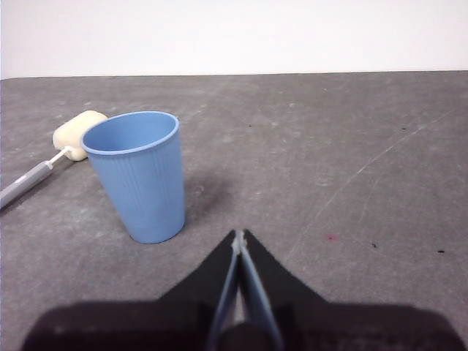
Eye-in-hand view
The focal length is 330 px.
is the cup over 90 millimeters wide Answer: No
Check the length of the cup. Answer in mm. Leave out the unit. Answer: 121
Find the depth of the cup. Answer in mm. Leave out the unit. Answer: 272
